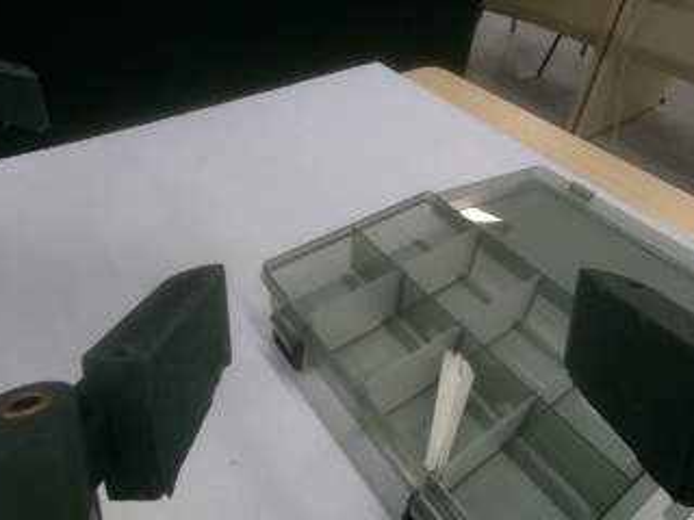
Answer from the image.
- Identify the one closer to the camera: the white strip near 447,412 or pixel 506,261.
= white strip near 447,412
- Are the camera and pixel 155,427 separated by more than 13 centimeters?
= no
- Is it pixel 593,170 or pixel 213,230 that's closer to the camera?
= pixel 213,230
- Please report the distance between the lens and pixel 564,183. Answer in centimeters. Number only.
= 38.9
